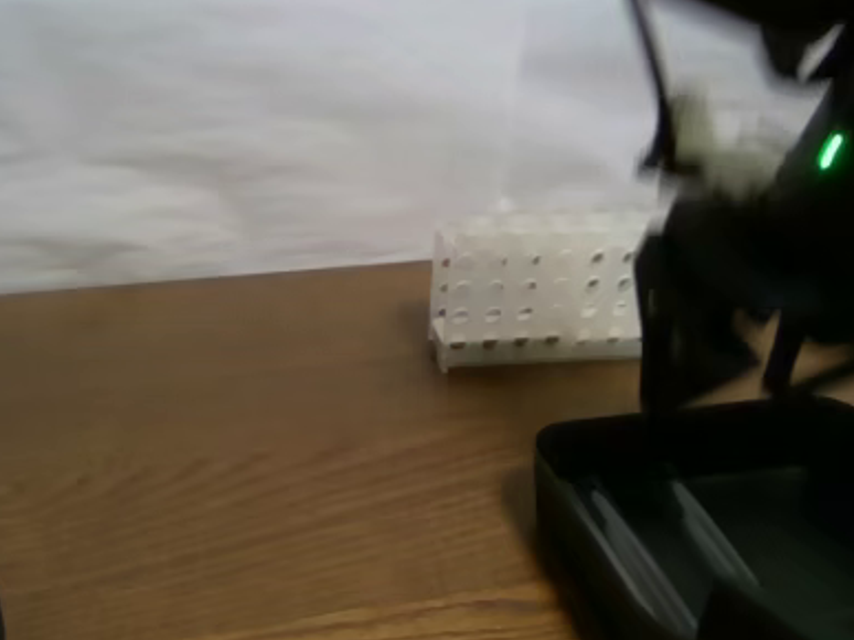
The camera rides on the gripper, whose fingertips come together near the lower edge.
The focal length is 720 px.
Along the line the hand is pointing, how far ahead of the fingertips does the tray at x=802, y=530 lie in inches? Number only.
8.4

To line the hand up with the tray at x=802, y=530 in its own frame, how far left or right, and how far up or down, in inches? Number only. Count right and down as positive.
[8.7, 6.4]

